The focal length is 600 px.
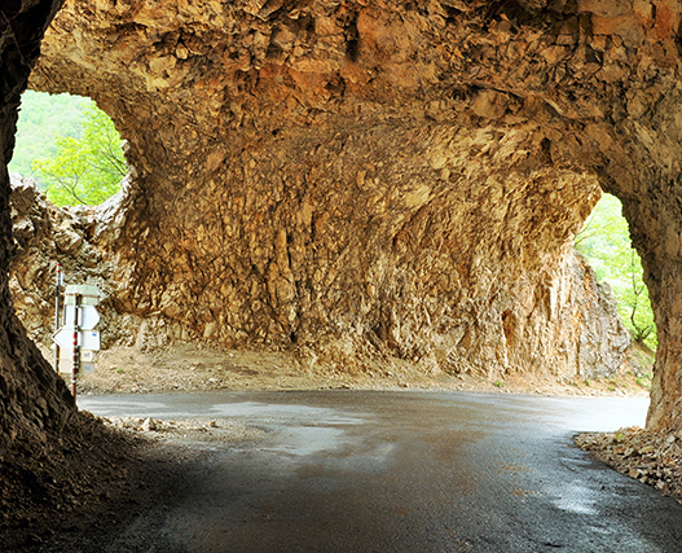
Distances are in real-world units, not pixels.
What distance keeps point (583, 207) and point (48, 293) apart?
21.5m

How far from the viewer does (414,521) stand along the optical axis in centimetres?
513

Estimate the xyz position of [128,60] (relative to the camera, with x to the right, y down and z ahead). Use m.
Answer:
(-5.72, -5.83, 16.54)

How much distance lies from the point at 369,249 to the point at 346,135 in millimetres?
5390

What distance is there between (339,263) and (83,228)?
10.1 meters

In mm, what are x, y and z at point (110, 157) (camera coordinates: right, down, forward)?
(-11502, -5943, 30593)

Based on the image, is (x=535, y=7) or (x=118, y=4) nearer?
(x=535, y=7)

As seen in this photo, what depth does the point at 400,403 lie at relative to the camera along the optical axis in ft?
52.9

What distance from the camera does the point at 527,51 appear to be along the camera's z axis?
11.4 m

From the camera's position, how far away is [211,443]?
8.82 m

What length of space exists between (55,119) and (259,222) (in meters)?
36.3

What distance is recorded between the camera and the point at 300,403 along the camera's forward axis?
14994 mm

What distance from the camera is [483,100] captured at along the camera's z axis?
14.9 meters

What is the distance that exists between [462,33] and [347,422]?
782 cm

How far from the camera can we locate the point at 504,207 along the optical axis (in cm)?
2466

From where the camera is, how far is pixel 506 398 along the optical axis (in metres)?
20.1

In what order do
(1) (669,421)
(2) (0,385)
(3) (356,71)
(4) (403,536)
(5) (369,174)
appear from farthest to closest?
(5) (369,174) → (3) (356,71) → (1) (669,421) → (2) (0,385) → (4) (403,536)

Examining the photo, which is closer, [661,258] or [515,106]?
[661,258]

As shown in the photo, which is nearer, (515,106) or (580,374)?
(515,106)

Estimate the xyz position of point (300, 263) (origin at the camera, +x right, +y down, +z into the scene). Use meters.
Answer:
(-1.57, -0.50, 23.85)

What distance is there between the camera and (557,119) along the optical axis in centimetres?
1361

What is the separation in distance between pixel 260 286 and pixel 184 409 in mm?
10823

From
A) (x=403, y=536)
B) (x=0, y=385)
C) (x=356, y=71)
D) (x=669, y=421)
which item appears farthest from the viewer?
(x=356, y=71)
